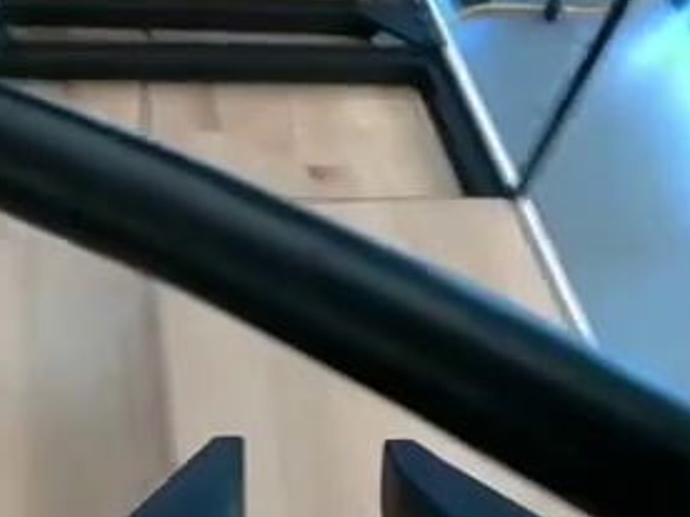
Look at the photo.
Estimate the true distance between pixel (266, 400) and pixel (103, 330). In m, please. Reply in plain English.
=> The Euclidean distance from pixel (266, 400) to pixel (103, 330) measures 0.106 m.
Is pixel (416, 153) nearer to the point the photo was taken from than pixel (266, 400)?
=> No.
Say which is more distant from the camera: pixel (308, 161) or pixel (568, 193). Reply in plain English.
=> For pixel (308, 161) versus pixel (568, 193), the deeper object is pixel (568, 193).
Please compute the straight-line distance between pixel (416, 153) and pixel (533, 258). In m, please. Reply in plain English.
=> Measured point to point, pixel (416, 153) and pixel (533, 258) are 0.134 m apart.
